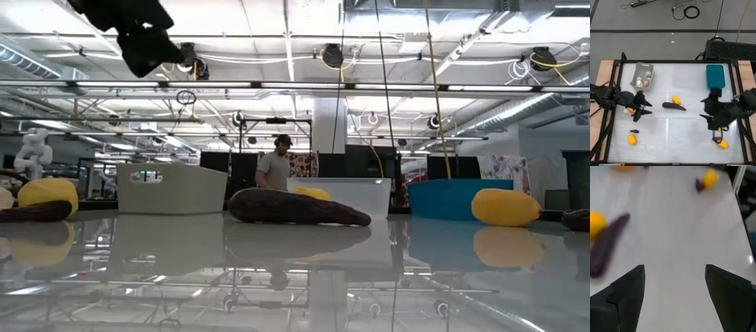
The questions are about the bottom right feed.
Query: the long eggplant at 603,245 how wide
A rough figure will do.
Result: 35 millimeters
